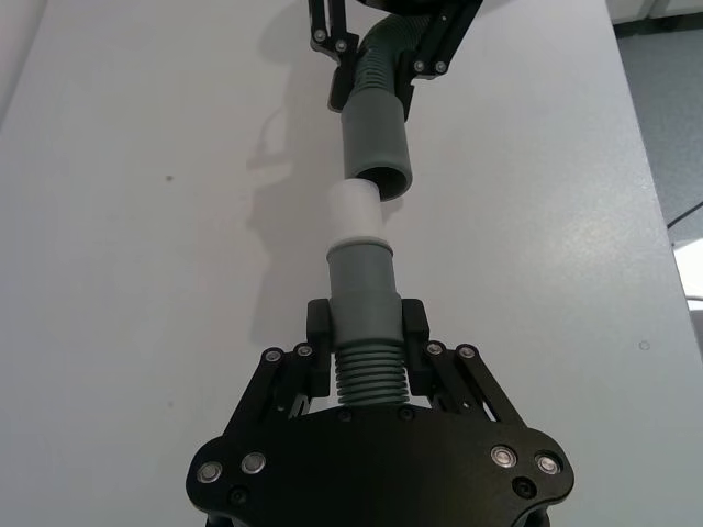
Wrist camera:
Tell me the distance from the camera to the plain cuff at (377, 142). Roughly is fine.
17 centimetres.
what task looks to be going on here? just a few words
joining two hose ends
What's the camera's distance to the point at (125, 400)? Roughly is fine.
24 centimetres.
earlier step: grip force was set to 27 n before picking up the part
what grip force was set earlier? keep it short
27 n
Give me the range from the camera to the point at (233, 347). Roughly is fine.
25 centimetres.
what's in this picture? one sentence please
two black grippers each hold a ribbed grey hose end above a pale surface, with a white tube sticking out of the lower one towards the open end of the upper one.
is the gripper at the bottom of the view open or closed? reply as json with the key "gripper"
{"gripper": "closed"}
